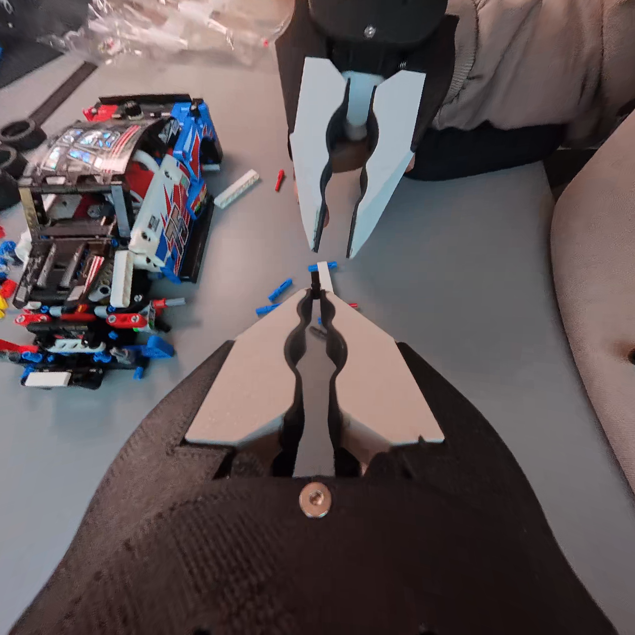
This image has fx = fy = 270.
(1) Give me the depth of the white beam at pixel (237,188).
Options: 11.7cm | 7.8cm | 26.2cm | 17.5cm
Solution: 26.2cm
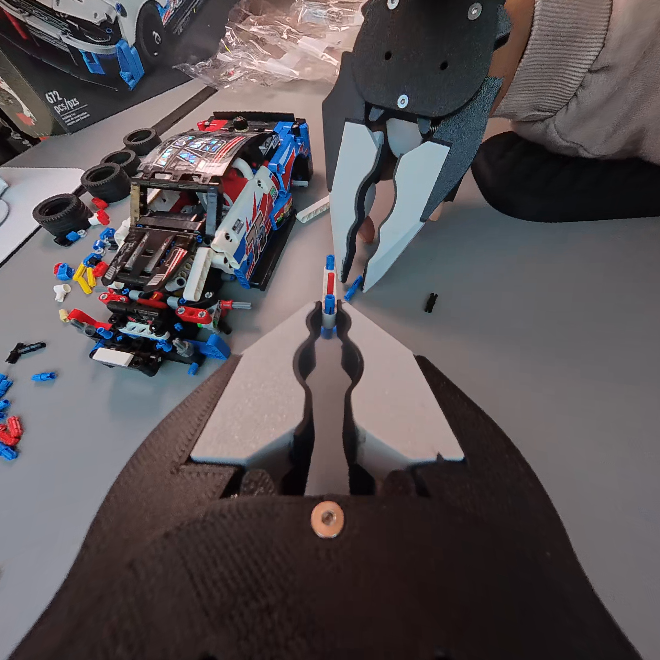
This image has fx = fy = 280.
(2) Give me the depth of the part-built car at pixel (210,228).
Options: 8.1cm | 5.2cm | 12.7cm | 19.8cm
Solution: 19.8cm
